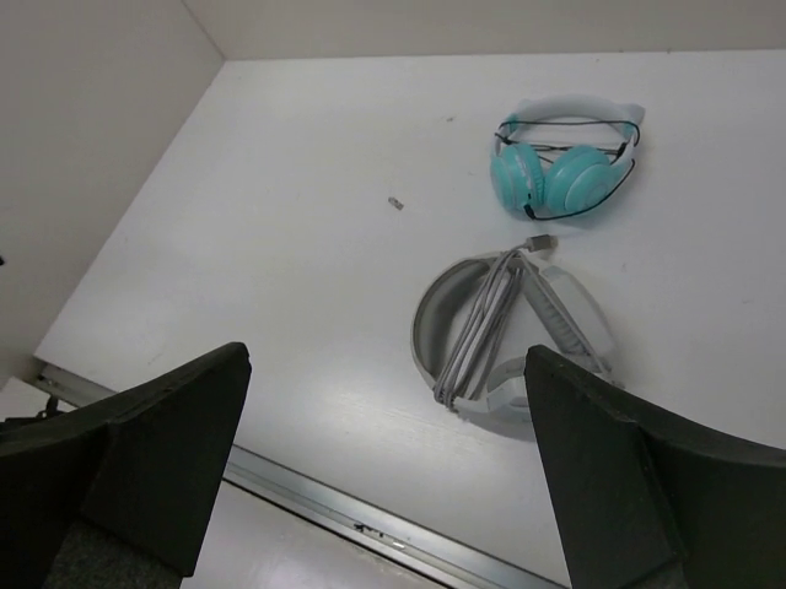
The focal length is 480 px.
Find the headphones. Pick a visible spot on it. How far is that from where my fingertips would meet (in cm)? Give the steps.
Where the fingertips would meet: pixel (384, 352), depth ≈ 14.9 cm
Headphones: pixel (582, 177), depth ≈ 54.2 cm
Ahead = object depth − fingertip depth = 54.2 − 14.9 = 39.3 cm
Right of the fingertips ≈ 20.8 cm
Down from the fingertips ≈ -14.7 cm
Distance = √(ahead² + right² + down²) = √(39.3² + 20.8² + (-14.7)²) = 46.8 cm
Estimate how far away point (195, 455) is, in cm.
11.2
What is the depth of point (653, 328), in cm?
51.3
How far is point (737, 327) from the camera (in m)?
0.487
